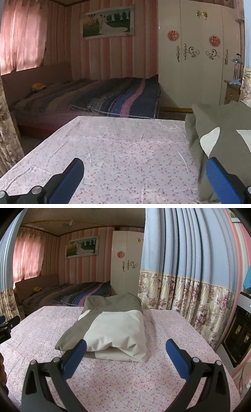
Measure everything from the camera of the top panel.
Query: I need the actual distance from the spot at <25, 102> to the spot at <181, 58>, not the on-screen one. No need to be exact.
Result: about 2.6 meters
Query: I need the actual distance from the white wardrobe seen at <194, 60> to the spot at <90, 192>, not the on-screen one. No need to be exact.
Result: about 2.6 meters
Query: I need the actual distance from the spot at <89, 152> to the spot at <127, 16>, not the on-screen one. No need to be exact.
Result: about 3.3 meters
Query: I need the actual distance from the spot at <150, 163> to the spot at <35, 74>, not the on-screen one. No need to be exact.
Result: about 2.9 meters
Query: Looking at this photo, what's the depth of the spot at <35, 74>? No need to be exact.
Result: about 2.5 meters
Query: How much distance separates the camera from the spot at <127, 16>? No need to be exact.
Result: about 2.9 meters
